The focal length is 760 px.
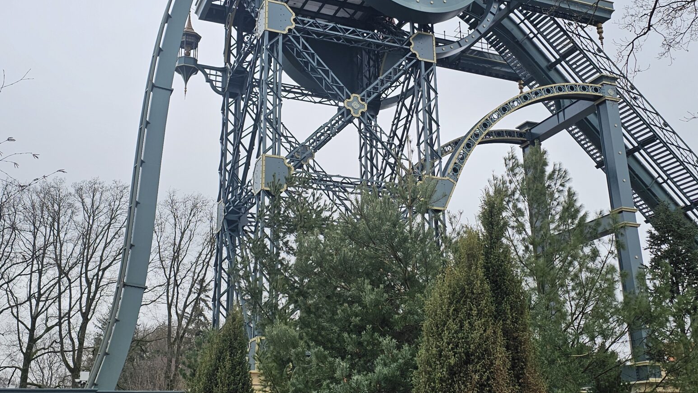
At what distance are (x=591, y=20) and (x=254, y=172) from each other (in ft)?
35.0

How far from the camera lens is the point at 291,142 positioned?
2211 cm

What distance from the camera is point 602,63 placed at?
25530 millimetres

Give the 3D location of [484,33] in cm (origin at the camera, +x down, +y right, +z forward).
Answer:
(-530, 441, 2449)

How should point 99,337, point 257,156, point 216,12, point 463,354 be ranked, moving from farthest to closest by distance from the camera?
1. point 99,337
2. point 216,12
3. point 257,156
4. point 463,354

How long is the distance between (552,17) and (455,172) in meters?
6.38

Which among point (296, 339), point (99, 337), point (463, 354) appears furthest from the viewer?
point (99, 337)

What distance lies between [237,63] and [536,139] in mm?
10907

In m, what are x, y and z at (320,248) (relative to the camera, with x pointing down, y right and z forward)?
(0.89, -0.49, 13.15)

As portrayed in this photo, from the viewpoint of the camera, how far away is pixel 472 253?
965 centimetres

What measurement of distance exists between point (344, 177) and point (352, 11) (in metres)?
6.26

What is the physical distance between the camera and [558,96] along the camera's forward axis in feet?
80.0

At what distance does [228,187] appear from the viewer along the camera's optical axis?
23.0 m

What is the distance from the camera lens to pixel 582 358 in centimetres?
1280

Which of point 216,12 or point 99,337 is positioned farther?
point 99,337

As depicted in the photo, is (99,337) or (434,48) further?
(99,337)

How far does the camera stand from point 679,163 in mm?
25633

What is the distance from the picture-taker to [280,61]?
20.6 meters

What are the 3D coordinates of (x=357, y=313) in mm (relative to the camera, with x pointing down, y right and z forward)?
(1885, 129, 12407)

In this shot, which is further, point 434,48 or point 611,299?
point 434,48

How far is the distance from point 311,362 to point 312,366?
0.82ft

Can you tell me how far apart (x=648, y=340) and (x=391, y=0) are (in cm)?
1212

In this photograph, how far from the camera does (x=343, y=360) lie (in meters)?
12.0
